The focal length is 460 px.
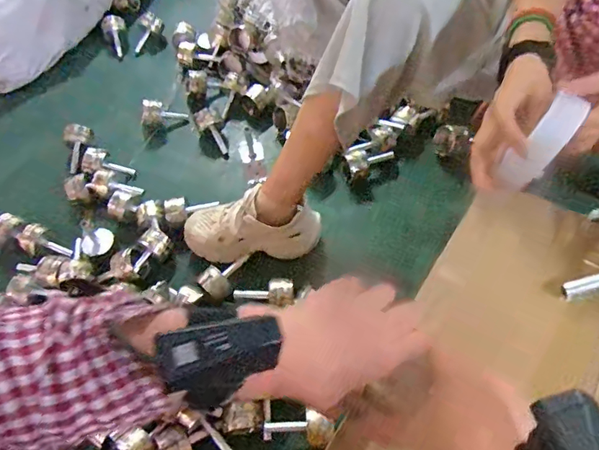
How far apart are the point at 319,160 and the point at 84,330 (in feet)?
1.88

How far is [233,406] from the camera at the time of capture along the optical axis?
2.227ft

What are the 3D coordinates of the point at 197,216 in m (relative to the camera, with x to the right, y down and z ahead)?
(-0.194, -0.015, 0.859)

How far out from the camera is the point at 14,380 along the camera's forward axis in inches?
9.27

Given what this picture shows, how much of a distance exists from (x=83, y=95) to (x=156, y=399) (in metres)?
1.17

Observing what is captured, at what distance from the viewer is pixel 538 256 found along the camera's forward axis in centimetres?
50.2

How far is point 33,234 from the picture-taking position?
853 mm

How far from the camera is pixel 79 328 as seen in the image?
25.4 cm

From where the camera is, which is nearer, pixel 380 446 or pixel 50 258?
pixel 380 446

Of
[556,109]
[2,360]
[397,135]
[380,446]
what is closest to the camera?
[2,360]

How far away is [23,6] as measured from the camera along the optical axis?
1.16 m

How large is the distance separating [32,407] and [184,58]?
3.504 ft

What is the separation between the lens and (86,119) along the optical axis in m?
1.23

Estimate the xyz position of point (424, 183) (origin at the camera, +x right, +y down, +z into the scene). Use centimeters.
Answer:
(25.7, -8.5, 98.1)

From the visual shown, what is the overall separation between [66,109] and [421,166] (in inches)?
36.18

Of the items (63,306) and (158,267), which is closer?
(63,306)

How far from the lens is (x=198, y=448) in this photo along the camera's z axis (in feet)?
2.22

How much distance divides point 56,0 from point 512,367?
1363 millimetres

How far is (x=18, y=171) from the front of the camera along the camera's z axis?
109.5 centimetres

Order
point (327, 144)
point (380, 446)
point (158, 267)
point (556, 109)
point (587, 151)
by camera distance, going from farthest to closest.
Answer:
point (158, 267) > point (327, 144) > point (587, 151) > point (556, 109) > point (380, 446)

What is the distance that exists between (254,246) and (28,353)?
0.60 meters

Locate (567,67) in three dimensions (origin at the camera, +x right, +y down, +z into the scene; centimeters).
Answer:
(37.3, -22.0, 67.7)
